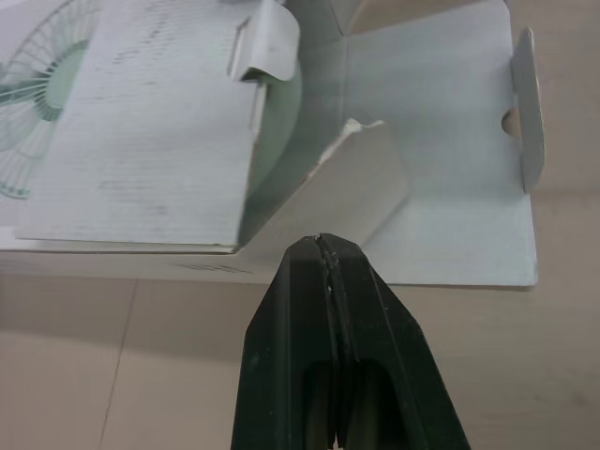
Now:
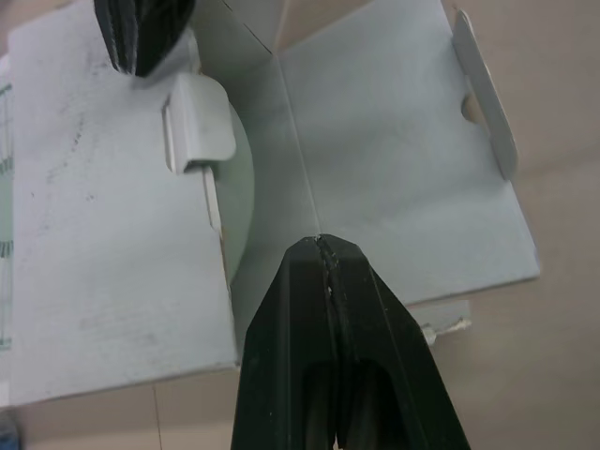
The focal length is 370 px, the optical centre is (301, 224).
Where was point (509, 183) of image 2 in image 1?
[528, 196]
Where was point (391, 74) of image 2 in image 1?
[445, 77]
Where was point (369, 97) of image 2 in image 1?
[419, 92]
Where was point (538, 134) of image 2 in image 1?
[568, 159]
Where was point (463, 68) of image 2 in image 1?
[514, 86]
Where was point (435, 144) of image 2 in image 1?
[468, 147]
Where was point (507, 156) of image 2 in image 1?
[533, 171]
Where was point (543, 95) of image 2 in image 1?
[582, 125]
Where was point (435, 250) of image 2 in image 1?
[440, 241]
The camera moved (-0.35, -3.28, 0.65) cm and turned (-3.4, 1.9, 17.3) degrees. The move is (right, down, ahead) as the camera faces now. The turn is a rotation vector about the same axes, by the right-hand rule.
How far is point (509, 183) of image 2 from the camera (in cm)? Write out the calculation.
In image 1: (528, 196)
Lens distortion: small
With the camera's turn undone = (528, 196) rotated by (3.4, -1.9, -17.3) degrees = (493, 111)
Shift in y = 111 - 183 = -72 px
Pixels from centre = 111 - 224 = -113 px
Depth = (focal length * move down - pixels from centre * move ahead) / shift = (370 * (-3.28) - (-113) * 0.65) / (-72) = (-1213.6 - (-73.45)) / (-72) = -1140.15 / (-72) = 15.8 cm
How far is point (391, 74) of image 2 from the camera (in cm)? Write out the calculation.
In image 1: (445, 77)
Lens distortion: small
With the camera's turn undone = (445, 77) rotated by (3.4, -1.9, -17.3) degrees = (381, 17)
Shift in y = 17 - 74 = -57 px
Pixels from centre = 17 - 224 = -207 px
Depth = (focal length * move down - pixels from centre * move ahead) / shift = (370 * (-3.28) - (-207) * 0.65) / (-57) = (-1213.6 - (-134.55)) / (-57) = -1079.05 / (-57) = 18.9 cm
